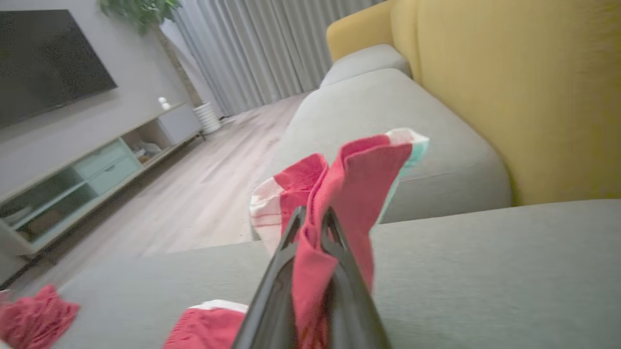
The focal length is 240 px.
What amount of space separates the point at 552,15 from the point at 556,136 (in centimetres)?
16.3

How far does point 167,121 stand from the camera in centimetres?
247.5

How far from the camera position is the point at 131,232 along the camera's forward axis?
1.520 m

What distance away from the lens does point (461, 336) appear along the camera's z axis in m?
0.189

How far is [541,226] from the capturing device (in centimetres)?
25.6

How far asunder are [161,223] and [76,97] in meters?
1.552

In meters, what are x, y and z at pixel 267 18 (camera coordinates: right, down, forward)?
(-0.554, -2.248, 2.999)

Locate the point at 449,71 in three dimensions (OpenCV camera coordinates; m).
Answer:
(0.438, -0.392, 0.747)

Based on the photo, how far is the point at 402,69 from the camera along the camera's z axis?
1.402 m

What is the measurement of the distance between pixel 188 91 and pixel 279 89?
1225 millimetres

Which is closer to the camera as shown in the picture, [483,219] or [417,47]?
[483,219]

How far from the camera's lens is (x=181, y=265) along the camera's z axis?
0.410 meters

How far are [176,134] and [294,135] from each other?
2.302 m

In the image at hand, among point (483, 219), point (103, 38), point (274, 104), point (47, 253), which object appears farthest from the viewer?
point (274, 104)

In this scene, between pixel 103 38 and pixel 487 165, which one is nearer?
pixel 487 165

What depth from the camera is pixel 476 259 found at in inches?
9.56

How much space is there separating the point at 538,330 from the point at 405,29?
1.679 metres

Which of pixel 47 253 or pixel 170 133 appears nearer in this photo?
pixel 47 253

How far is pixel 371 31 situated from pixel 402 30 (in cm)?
82.1

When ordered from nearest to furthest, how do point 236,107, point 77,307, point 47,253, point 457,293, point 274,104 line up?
1. point 457,293
2. point 77,307
3. point 47,253
4. point 274,104
5. point 236,107

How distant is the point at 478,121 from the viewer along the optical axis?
1.874 feet

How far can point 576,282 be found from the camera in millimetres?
193

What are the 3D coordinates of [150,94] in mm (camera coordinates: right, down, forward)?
(-1849, -1154, 2705)
